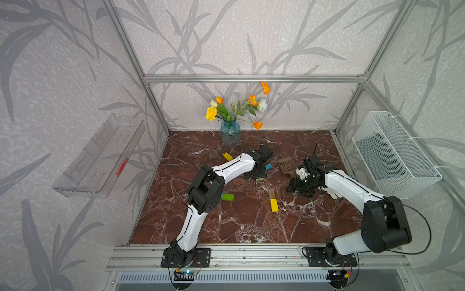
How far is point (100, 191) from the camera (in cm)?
54.8
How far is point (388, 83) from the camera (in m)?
0.844
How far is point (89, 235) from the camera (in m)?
0.660
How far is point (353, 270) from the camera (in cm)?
71.2
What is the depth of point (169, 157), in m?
1.094
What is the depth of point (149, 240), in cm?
79.8
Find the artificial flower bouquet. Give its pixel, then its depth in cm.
(215, 110), 92.4 cm
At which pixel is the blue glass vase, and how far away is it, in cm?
(230, 131), 105.9 cm
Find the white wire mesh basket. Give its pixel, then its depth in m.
(406, 175), 0.609 m
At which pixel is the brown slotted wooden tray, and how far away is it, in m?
(288, 166), 1.052 m
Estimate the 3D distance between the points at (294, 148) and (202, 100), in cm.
64.9
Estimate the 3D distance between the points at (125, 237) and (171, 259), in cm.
28.4
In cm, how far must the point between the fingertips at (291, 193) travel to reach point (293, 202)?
7.2
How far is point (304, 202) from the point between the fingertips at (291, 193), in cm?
10.0
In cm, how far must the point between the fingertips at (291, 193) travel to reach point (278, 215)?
12.7
